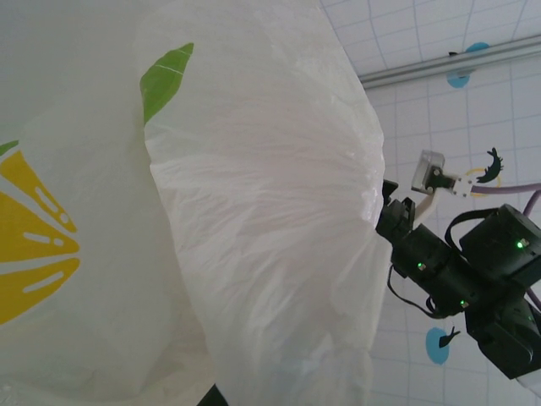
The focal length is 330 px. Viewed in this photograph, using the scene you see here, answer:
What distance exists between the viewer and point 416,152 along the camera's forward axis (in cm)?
82.1

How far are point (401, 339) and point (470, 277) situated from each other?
524mm

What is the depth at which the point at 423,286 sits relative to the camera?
0.368 m

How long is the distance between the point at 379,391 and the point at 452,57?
825mm

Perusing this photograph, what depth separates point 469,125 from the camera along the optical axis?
0.774 m

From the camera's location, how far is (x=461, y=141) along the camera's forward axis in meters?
0.779

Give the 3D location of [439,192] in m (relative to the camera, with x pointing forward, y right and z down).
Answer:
(0.337, 0.175, -0.012)

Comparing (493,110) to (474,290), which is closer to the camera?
(474,290)

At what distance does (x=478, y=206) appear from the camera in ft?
2.476

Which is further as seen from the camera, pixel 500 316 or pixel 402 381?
pixel 402 381

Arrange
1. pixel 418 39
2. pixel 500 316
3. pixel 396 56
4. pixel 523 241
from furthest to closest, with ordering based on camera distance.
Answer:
pixel 396 56 > pixel 418 39 > pixel 500 316 > pixel 523 241

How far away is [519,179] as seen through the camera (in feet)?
2.379

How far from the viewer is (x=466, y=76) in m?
0.783

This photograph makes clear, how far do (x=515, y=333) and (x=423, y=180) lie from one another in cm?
17.7

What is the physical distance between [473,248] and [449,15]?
20.88 inches

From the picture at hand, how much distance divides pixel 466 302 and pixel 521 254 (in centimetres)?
7.5

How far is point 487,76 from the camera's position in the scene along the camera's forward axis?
763 mm

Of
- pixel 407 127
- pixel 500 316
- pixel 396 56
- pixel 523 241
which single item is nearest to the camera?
pixel 523 241

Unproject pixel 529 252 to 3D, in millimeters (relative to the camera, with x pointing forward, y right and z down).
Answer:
(310, 246, 45)

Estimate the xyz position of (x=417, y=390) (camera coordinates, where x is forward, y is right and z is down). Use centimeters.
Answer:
(78.1, 35.2, 44.2)

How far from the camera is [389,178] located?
843 millimetres

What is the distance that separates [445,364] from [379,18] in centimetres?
76.6

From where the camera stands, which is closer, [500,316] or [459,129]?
[500,316]
